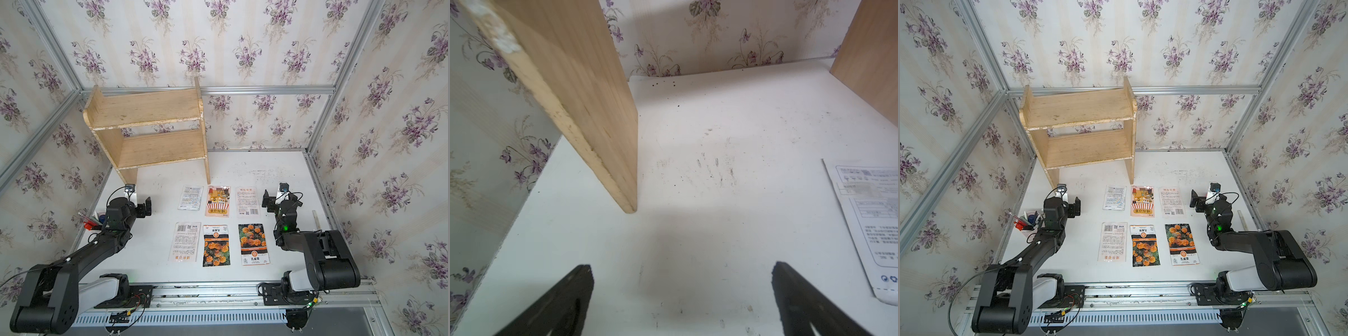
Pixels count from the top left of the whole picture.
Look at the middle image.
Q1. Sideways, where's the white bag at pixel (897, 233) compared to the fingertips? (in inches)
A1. 8.3in to the right, approximately.

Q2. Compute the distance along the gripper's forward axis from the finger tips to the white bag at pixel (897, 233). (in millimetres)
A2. 74mm more.

